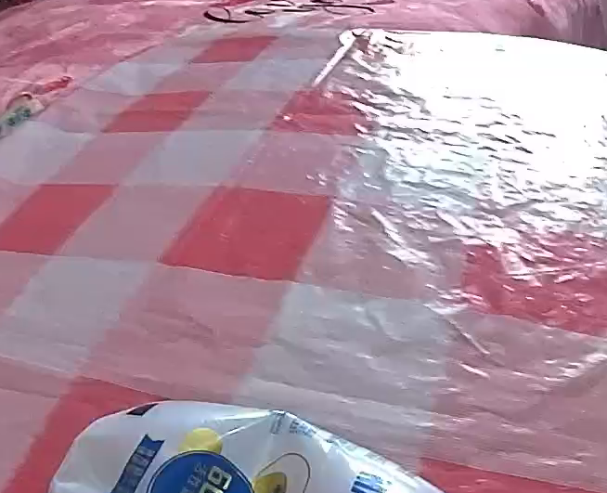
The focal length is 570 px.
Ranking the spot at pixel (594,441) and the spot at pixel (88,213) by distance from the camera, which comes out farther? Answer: The spot at pixel (88,213)
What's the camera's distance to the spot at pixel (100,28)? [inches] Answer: 39.8 inches
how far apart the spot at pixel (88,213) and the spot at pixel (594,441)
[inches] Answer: 9.0 inches
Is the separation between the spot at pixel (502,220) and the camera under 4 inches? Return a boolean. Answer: False
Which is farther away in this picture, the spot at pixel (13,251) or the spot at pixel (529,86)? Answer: The spot at pixel (529,86)
